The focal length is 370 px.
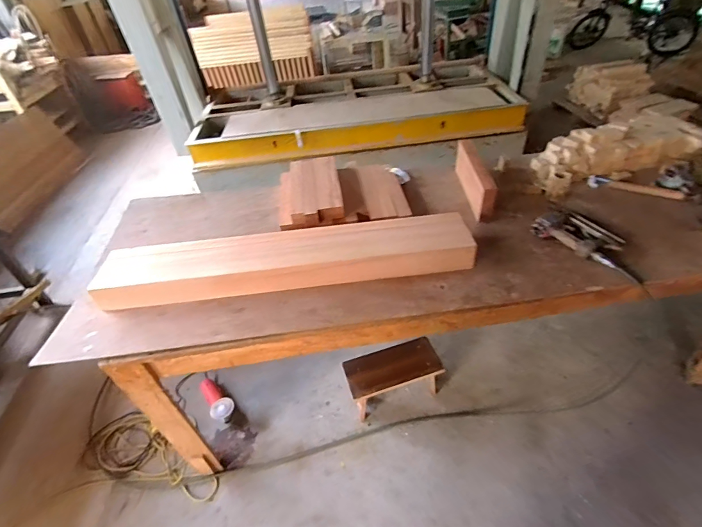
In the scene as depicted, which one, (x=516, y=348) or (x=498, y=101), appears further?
(x=498, y=101)

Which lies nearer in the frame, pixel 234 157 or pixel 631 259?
pixel 631 259

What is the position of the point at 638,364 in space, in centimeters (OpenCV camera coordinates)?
(112.3, 39.2, 141.3)

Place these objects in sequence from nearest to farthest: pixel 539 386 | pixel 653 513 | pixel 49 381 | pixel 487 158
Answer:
pixel 653 513, pixel 539 386, pixel 49 381, pixel 487 158

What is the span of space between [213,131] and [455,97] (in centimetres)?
162.7

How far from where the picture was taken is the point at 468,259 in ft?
3.415

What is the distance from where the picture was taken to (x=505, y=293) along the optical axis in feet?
3.162

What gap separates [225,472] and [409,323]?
97.9 cm

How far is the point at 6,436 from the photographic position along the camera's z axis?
1651mm

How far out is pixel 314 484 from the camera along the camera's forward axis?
134.9cm

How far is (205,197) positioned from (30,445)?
51.97 inches

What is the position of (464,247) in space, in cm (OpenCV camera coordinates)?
(32.0, -4.5, 103.4)

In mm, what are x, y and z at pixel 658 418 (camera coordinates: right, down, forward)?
(1119, 563, 1314)

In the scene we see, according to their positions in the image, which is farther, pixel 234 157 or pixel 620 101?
pixel 234 157

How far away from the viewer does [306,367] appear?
1.716 metres

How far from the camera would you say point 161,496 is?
4.521ft

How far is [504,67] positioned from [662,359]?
1822mm

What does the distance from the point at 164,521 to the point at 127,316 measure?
2.644ft

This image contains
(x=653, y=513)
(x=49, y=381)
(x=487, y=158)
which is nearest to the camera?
(x=653, y=513)

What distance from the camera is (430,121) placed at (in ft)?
7.517

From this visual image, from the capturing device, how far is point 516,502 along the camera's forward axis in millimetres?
1237

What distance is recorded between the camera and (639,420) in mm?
1330

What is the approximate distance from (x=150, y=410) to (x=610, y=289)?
4.439 ft
